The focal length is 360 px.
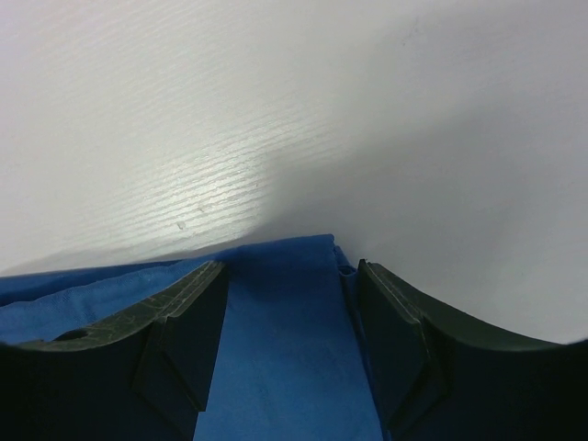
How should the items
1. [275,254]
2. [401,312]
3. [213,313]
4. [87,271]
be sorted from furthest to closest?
[87,271] > [275,254] > [213,313] > [401,312]

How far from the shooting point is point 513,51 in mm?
131

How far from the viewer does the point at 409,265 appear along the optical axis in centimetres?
15.3

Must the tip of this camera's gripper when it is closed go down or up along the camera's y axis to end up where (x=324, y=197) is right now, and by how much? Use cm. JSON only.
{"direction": "up", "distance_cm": 2.8}

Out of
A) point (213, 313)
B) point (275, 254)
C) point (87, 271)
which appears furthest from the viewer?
point (87, 271)

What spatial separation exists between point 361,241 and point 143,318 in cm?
9.6

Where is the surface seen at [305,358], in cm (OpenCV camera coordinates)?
(0.6, 6.2, 16.0)

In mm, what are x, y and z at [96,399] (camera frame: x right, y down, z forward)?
(-30, 28, 55)

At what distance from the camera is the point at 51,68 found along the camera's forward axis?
0.154 metres

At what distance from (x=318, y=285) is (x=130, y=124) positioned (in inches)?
4.15

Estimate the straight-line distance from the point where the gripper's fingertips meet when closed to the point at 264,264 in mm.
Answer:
9

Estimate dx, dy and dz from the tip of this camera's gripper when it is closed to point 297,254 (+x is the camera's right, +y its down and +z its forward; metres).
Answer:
(0.005, -0.004, -0.003)

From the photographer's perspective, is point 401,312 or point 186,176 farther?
point 186,176

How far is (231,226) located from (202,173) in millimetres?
26

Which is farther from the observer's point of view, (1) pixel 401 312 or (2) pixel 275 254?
(2) pixel 275 254

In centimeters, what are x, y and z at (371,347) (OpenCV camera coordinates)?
(2.7, 4.3, 12.2)

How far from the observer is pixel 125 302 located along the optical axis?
16.2 cm

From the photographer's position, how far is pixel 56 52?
0.153 meters

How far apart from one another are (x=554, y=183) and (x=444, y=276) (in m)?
0.055

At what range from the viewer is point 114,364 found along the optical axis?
0.187 ft

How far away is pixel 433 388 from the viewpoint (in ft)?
0.223

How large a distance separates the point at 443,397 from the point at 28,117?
0.191 metres

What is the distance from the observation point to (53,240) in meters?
0.172

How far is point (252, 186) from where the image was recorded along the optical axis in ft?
0.506

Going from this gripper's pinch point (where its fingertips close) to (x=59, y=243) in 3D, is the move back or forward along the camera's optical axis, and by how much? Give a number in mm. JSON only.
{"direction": "forward", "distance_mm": 23}

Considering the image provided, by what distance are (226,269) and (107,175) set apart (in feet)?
0.233
